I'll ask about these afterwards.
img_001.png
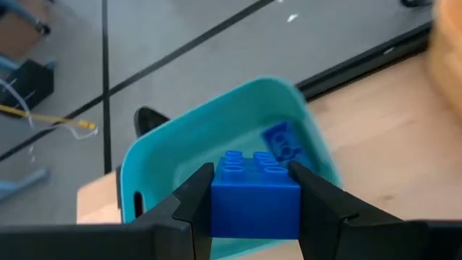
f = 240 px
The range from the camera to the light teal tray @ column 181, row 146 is 28.2 cm.
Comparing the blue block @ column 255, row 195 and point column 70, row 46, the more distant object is point column 70, row 46.
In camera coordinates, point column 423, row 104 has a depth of 22.9 cm.
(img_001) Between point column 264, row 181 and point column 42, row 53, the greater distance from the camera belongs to point column 42, row 53.
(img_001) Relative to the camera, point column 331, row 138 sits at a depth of 25.0 cm.
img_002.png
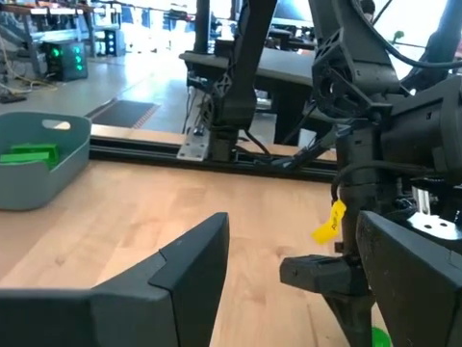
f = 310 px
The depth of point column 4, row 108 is 316.2 cm.
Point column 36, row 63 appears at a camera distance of 413.8 cm.
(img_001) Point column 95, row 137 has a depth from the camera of 165.1 cm.
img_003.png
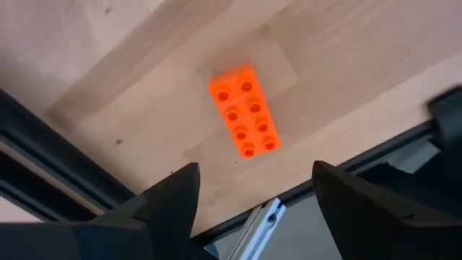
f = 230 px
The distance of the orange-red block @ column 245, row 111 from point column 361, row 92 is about 9.6 cm.
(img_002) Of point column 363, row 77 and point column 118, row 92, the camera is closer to point column 363, row 77.
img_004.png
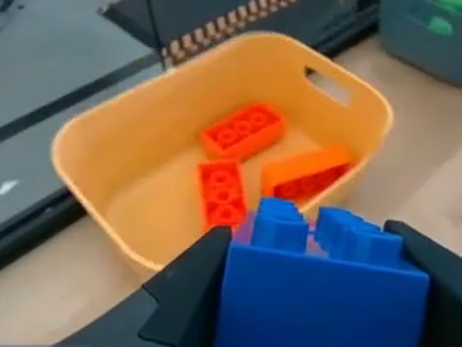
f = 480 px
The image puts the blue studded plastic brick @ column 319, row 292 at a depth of 7.7 cm.
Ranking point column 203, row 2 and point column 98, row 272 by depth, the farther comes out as point column 203, row 2.
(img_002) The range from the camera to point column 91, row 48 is 526.0 cm.
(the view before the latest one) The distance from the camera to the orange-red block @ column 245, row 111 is 16.5 cm.
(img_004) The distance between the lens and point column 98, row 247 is 34.4 cm.
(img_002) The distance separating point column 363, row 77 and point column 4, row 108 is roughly 371.0 cm.
